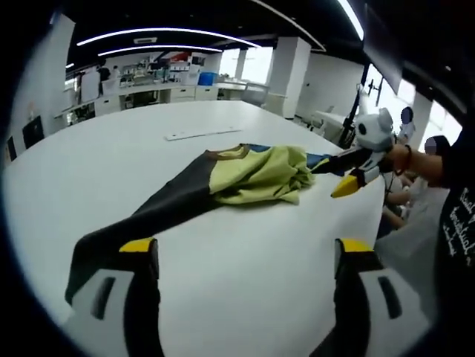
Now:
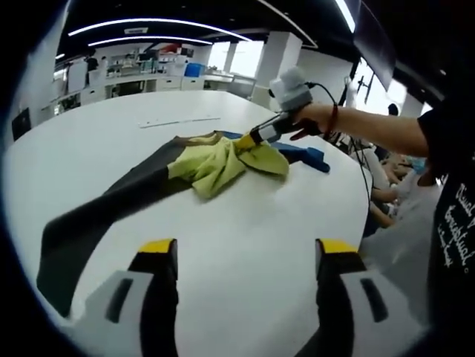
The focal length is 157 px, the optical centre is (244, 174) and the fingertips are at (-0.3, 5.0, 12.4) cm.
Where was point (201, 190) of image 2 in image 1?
[236, 203]
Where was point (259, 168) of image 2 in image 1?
[286, 180]
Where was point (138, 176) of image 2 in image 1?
[176, 190]
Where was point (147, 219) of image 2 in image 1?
[186, 234]
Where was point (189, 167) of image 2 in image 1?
[226, 182]
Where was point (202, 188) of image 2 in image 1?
[237, 201]
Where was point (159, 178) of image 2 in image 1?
[200, 192]
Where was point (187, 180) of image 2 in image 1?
[224, 194]
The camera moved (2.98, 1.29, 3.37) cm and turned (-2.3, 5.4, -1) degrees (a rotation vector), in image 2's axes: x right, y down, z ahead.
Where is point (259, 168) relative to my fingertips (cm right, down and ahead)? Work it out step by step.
In image 1: (286, 180)
Lens distortion: too large to triangulate
Estimated depth ≈ 32.5 cm
Right of the camera = (x − centre x) × depth / focal length = (259 − 244) × 32.5 / 157 = 3.1 cm
Down from the camera = (y − centre y) × depth / focal length = (168 − 174) × 32.5 / 157 = -1.2 cm
Offset = (right, down, depth) − fingertips = (3.1, -1.2, 32.5) − (-0.3, 5.0, 12.4) = (3.4, -6.2, 20.1) cm
Between the fingers? no
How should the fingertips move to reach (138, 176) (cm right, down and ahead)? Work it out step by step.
In image 1: (176, 190)
Lens distortion: too large to triangulate
Estimated depth ≈ 23.0 cm
Right of the camera ≈ -18.8 cm
Down from the camera ≈ 0.4 cm
Offset = (right, down, depth) − fingertips = (-18.8, 0.4, 23.0) − (-0.3, 5.0, 12.4) = (-18.5, -4.6, 10.6) cm
Between the fingers? no
